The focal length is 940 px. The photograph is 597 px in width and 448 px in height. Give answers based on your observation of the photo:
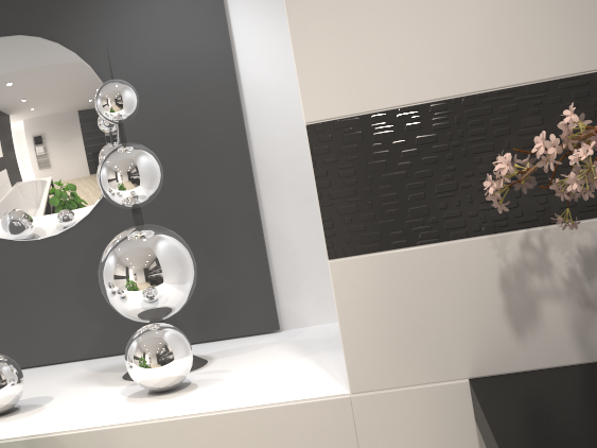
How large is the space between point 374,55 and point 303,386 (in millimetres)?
723

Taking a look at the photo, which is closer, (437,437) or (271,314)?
(437,437)

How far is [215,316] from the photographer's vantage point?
278 centimetres

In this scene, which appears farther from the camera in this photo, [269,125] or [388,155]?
[269,125]

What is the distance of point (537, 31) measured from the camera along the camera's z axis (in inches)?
73.2

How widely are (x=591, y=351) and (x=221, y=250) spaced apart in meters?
1.20

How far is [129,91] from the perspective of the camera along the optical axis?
241 cm

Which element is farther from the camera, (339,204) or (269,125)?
(269,125)

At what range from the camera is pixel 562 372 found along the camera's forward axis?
1862 millimetres

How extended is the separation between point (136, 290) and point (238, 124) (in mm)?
639

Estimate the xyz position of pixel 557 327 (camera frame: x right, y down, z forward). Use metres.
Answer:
(0.51, 0.20, 1.90)

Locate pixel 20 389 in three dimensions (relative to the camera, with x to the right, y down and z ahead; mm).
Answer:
(-677, 402, 2241)

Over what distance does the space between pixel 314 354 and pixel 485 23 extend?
944mm

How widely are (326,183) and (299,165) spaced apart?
2.80 feet

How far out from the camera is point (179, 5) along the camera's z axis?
2.72 m

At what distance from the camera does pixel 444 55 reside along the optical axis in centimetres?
187

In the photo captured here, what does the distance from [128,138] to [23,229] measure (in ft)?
1.40

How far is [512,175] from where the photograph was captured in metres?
1.75

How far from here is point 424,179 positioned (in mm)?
1896

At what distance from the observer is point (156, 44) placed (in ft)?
8.97

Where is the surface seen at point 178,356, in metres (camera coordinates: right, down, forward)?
(-0.28, 0.31, 2.17)
